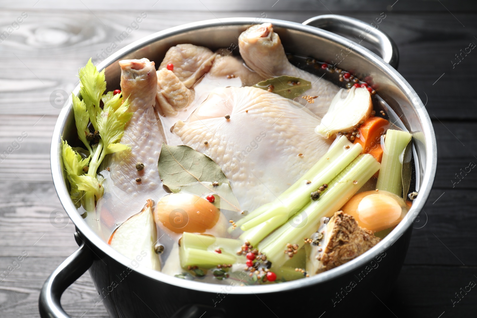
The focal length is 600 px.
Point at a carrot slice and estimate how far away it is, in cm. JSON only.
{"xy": [372, 136], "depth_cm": 43.6}
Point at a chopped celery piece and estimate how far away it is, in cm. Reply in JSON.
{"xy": [308, 176], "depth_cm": 42.0}
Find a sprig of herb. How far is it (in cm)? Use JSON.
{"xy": [105, 130], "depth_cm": 41.3}
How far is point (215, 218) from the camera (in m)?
0.396
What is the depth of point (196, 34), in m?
0.479
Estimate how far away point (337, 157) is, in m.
0.426
